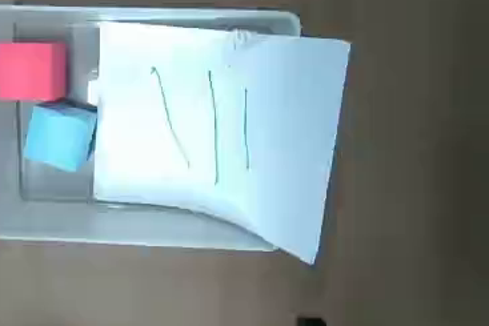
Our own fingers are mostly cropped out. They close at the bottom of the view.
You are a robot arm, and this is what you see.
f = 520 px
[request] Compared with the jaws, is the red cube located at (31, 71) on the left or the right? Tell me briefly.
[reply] Should be left.
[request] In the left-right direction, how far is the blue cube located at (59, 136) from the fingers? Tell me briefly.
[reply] 12.4 centimeters to the left, roughly.
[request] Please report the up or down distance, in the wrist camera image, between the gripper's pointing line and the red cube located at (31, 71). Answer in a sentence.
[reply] Nudge it 9.2 centimeters up.
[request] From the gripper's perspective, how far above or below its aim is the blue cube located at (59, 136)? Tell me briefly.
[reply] Looks like 2.2 centimeters up.
